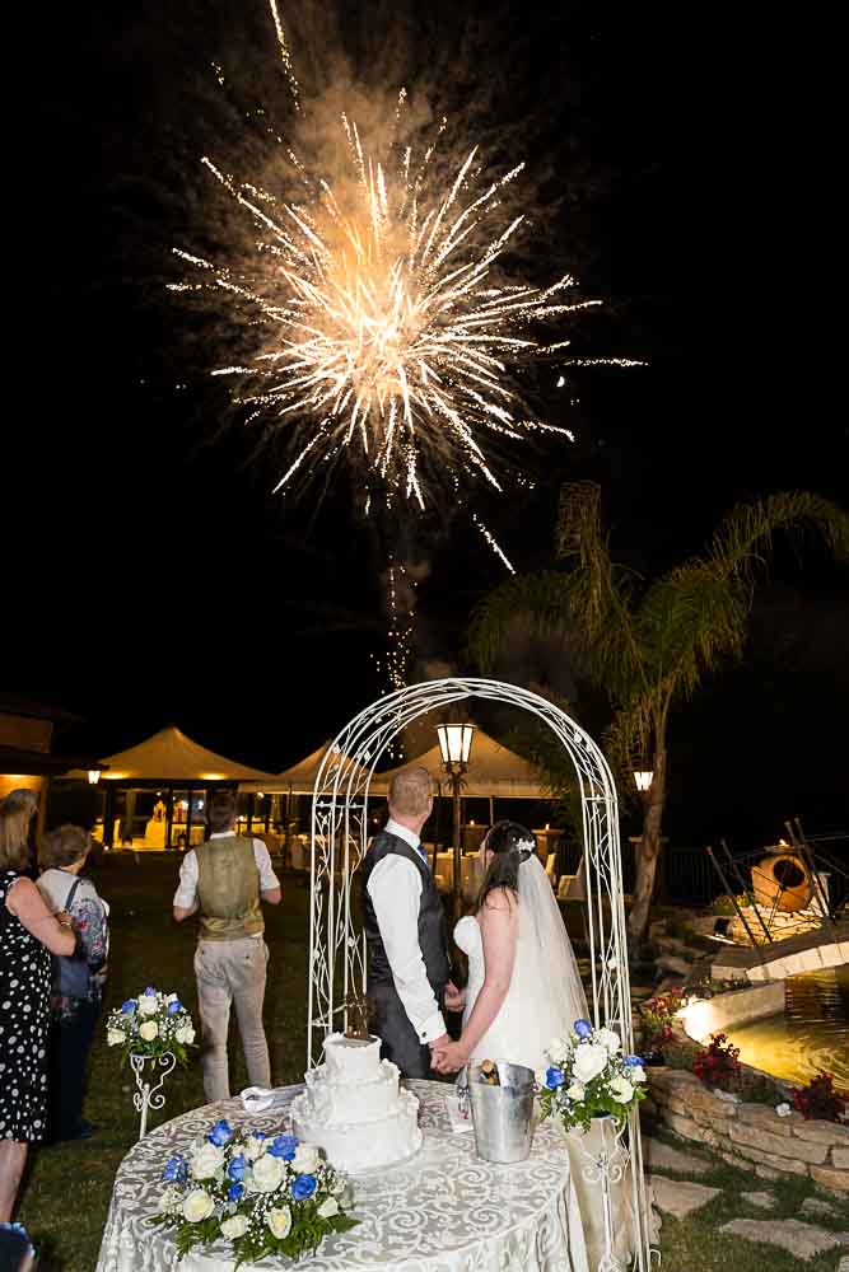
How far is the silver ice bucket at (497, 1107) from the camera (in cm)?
300.0
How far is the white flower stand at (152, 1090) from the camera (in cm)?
385.2
